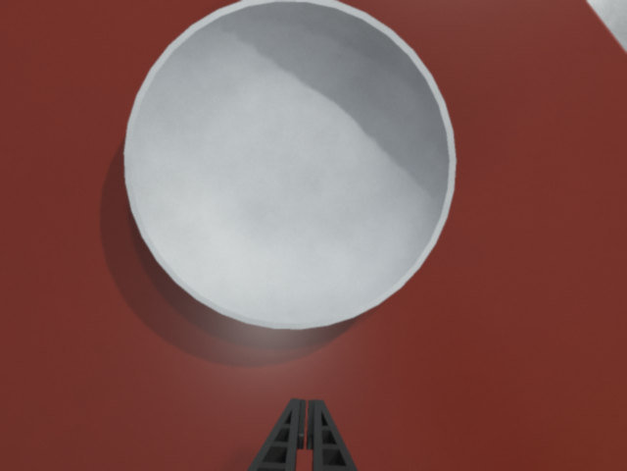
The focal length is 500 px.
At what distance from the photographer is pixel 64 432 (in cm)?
29.7

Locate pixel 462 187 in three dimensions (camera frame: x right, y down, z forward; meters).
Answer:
(0.080, -0.025, 0.268)

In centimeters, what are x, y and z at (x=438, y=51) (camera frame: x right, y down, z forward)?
(6.4, -9.4, 25.6)

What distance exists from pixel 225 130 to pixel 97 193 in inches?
3.12

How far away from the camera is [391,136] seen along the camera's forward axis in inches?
10.02

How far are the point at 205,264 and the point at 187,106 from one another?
80 mm

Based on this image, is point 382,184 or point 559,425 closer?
point 382,184

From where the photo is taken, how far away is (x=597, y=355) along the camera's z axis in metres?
0.28

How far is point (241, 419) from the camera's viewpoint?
294mm

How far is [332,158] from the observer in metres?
0.26

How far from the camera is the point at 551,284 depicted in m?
0.28

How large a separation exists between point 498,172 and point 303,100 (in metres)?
0.11

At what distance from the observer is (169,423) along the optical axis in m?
0.29

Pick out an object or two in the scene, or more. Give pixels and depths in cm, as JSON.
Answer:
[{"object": "bowl", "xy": [290, 162], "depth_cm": 26.3}]

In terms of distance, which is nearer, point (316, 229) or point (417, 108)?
point (417, 108)

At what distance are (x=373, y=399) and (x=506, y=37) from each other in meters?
0.21

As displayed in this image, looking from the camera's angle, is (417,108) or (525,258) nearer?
(417,108)

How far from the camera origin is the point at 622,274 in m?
0.28
